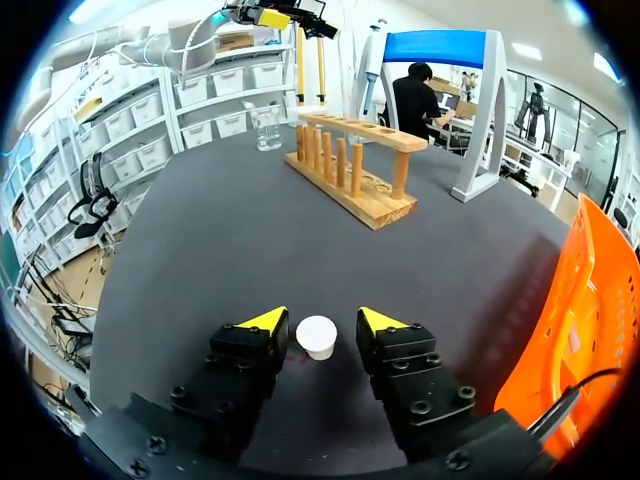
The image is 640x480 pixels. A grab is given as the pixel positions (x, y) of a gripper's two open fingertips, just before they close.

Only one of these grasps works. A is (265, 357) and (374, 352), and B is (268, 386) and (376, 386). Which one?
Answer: A

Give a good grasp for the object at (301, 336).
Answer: [[283, 350], [354, 337]]

